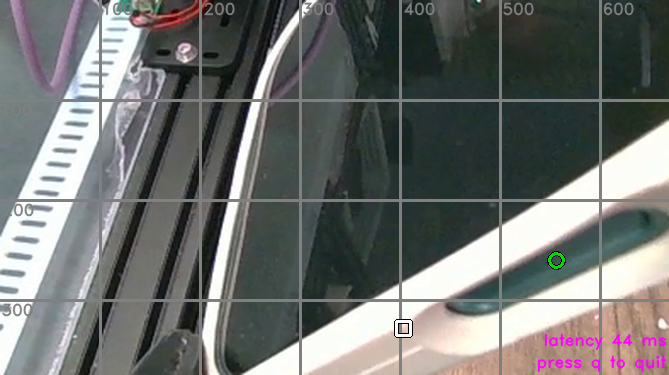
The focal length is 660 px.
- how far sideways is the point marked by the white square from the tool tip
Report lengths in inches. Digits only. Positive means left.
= -0.4
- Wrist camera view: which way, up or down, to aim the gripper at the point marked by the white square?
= up
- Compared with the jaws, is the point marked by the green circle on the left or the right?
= right
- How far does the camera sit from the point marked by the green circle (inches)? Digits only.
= 1.9
